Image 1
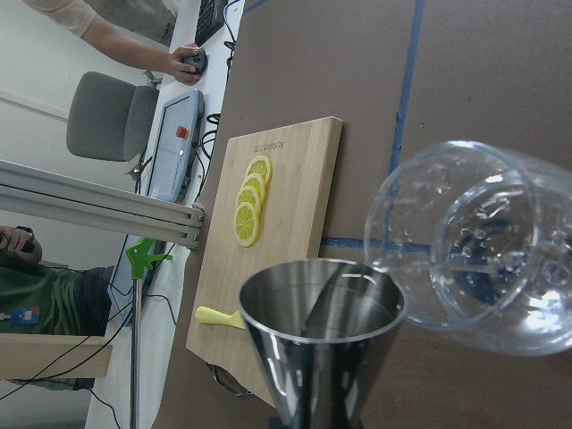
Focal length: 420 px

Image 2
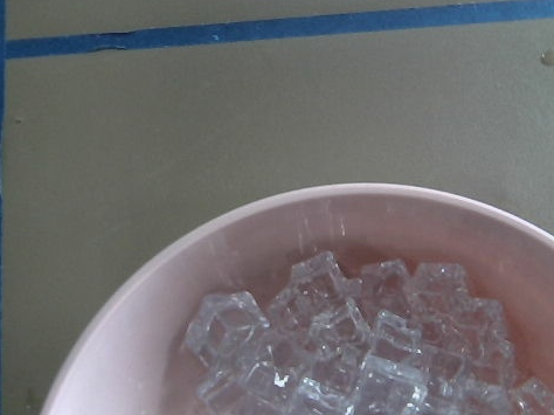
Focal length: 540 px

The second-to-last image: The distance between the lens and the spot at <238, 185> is 60.4 cm.
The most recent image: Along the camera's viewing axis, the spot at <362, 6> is 26.6 cm out.
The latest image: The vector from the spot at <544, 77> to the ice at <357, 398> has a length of 17.4 cm.
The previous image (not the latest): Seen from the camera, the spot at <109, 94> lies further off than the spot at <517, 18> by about 166.7 cm.
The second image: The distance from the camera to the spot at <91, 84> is 27.9 cm.
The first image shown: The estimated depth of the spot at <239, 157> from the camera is 62.0 cm.
